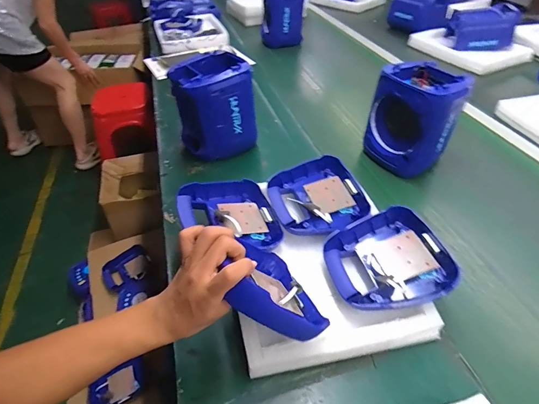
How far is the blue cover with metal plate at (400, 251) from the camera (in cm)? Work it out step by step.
Edge pixels: (336, 288), (440, 240)
Actual size ≈ 18.8 cm
Size in the image = √((440 - 336)² + (288 - 240)²) = 115 px
Focal length ≈ 340 px
Distance from the camera = focal length · actual size / size in the image = 340 · 18.8 / 115 = 55.6 cm
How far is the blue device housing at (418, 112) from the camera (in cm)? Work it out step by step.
Edge pixels: (433, 62), (392, 173)
Actual size ≈ 27.6 cm
Size in the image = √((433 - 392)² + (173 - 62)²) = 118 px
Distance from the camera = focal length · actual size / size in the image = 340 · 27.6 / 118 = 79.5 cm
